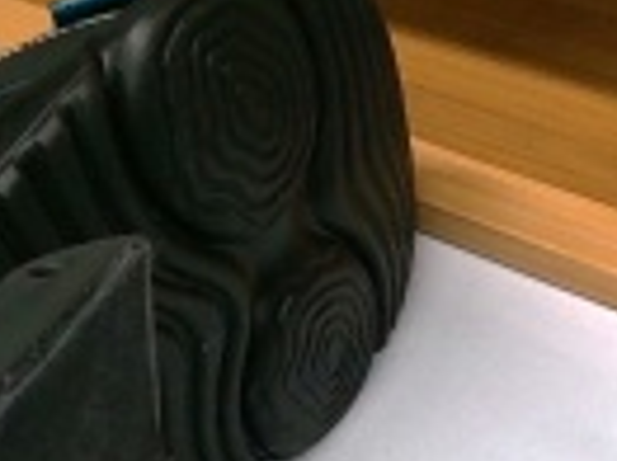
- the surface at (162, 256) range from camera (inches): 6.0
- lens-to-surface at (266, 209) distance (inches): 6.6
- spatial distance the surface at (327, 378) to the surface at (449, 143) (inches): 3.4
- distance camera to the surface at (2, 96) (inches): 6.0
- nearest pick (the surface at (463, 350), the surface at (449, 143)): surface at (463, 350)
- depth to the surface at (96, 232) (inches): 5.6
